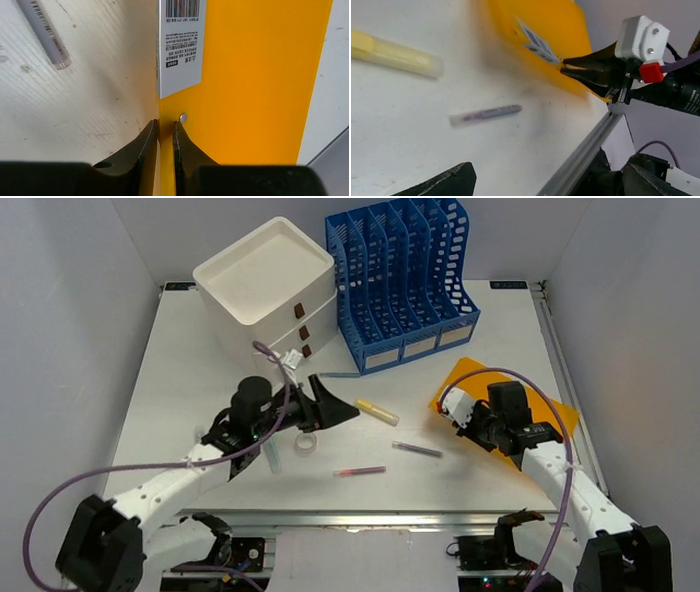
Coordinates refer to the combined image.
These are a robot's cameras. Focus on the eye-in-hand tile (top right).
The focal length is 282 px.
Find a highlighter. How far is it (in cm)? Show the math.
Pixel: (385, 51)
Opposite edges: (384, 66), (390, 41)
Apparent size = √((390 - 384)² + (66 - 41)²) = 26 px
Physical size ≈ 2.3 cm
Depth = focal length × physical size / apparent size = 282 × 2.3 / 26 = 24.9 cm
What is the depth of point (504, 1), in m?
0.41
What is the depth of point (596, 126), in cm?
63.8
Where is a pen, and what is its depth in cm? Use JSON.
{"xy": [485, 114], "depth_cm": 35.9}
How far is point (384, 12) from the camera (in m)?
0.27
